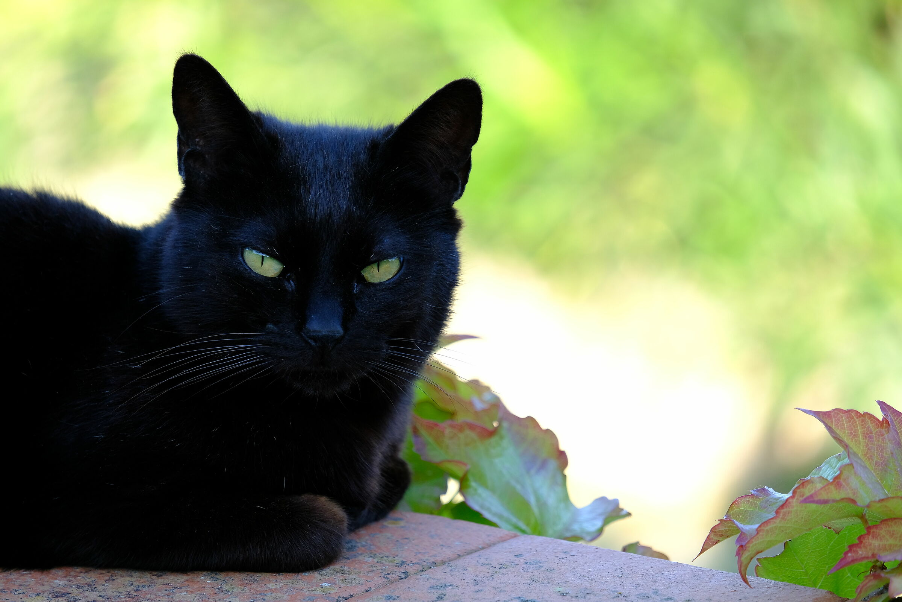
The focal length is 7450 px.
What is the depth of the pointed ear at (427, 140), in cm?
260.0
